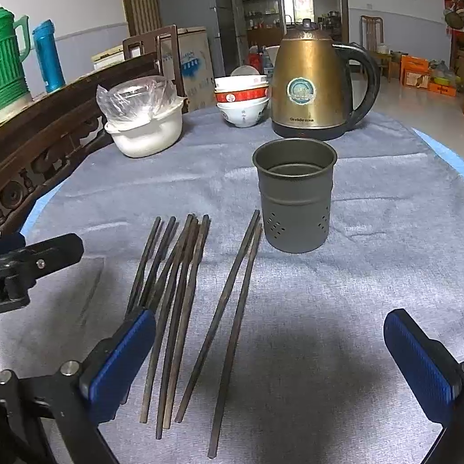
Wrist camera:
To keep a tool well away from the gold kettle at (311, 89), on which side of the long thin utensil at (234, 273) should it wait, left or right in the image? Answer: left
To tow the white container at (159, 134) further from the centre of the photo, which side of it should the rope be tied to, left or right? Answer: left
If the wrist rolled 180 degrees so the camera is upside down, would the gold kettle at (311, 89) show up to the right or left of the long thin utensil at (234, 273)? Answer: left
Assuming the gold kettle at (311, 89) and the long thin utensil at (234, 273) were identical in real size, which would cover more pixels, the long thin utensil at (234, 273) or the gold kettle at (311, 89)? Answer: the long thin utensil
